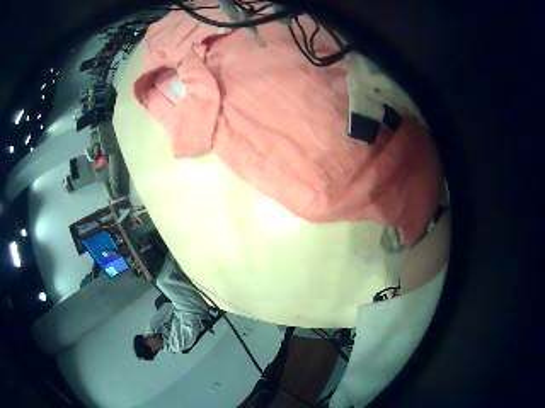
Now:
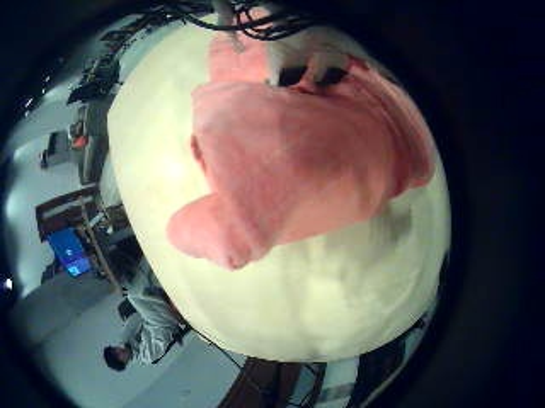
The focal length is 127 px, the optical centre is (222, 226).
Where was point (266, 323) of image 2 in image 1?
[229, 231]
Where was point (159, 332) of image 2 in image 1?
[187, 317]
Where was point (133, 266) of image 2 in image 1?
[166, 261]
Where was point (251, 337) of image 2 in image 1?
[232, 271]
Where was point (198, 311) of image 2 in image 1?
[187, 252]
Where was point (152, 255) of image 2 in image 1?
[150, 206]
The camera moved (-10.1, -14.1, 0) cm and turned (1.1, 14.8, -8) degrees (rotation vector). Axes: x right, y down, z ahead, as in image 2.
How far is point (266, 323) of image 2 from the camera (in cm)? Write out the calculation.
Match in image 1: (229, 231)
Lens distortion: too large to triangulate
Estimated depth ≈ 15.8 cm
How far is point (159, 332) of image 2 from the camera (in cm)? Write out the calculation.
Match in image 1: (187, 317)
Lens distortion: too large to triangulate
Estimated depth ≈ 81.8 cm
